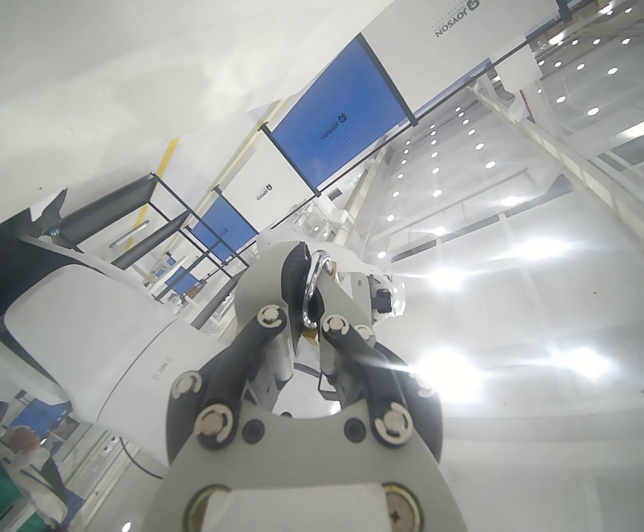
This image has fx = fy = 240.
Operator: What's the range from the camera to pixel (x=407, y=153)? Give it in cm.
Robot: 809.3
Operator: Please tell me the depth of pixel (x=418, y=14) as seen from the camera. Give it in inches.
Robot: 81.0
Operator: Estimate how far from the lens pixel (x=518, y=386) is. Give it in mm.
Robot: 3371
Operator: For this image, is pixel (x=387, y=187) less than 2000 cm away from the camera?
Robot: yes
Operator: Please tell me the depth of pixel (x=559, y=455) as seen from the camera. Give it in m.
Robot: 2.680
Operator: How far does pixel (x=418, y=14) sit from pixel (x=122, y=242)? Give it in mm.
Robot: 3867
